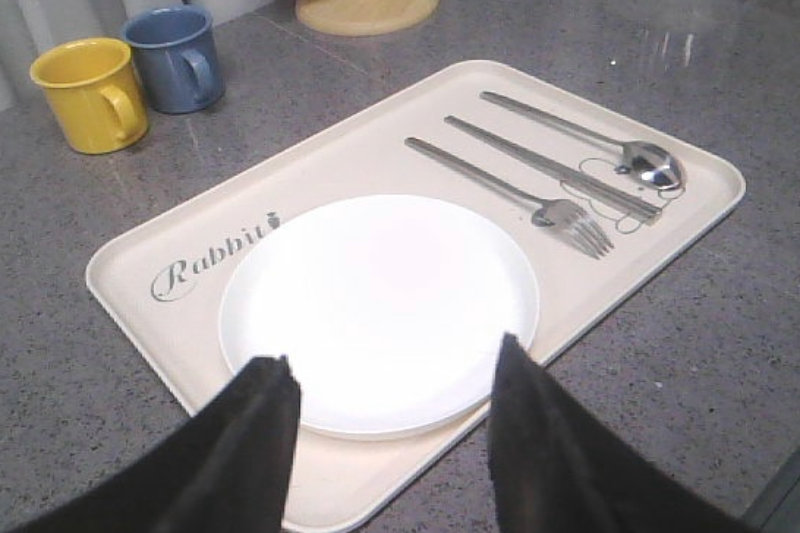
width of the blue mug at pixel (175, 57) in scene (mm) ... 65
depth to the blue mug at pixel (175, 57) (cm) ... 57.9
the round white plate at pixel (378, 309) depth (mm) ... 426
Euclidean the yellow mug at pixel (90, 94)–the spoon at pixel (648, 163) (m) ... 0.412
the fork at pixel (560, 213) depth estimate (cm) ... 48.3
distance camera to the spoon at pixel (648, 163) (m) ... 0.508
